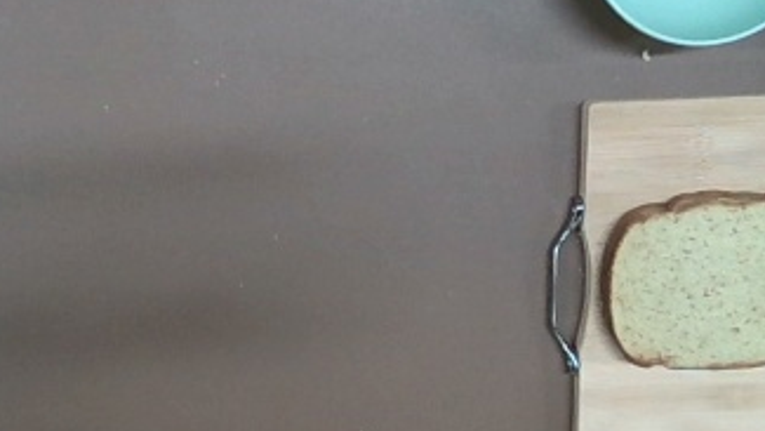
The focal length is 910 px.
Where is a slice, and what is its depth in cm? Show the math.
Position in the image: (716, 279)
Edges: (721, 191), (729, 368)
Span in the image = sqrt((729 - 721)**2 + (368 - 191)**2) = 177 px
Physical span ~ 11.3 cm
Distance = focal length * physical span / span in the image = 910 * 11.3 / 177 = 58.1 cm
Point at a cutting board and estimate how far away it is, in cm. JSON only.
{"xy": [648, 149], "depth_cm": 55.3}
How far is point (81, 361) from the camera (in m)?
0.615
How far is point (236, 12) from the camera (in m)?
0.559
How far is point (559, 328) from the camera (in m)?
0.587
